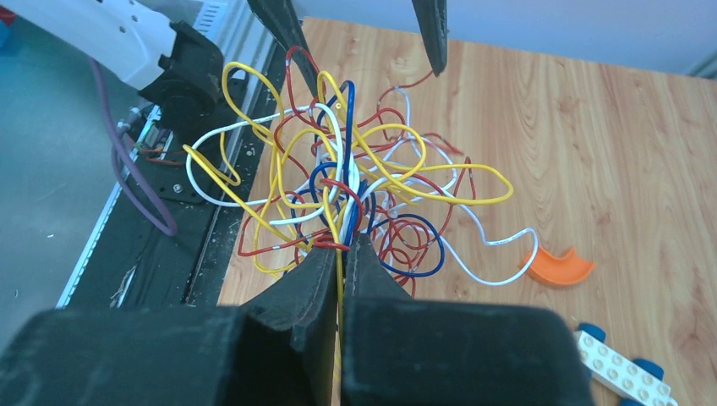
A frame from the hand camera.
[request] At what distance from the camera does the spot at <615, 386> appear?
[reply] around 371 millimetres
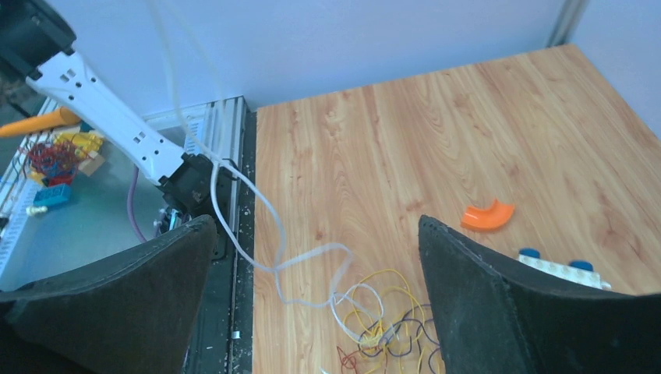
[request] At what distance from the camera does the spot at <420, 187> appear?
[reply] around 586 millimetres
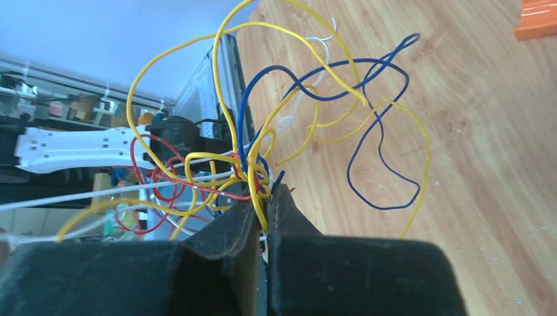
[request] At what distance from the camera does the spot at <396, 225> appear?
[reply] around 288 millimetres
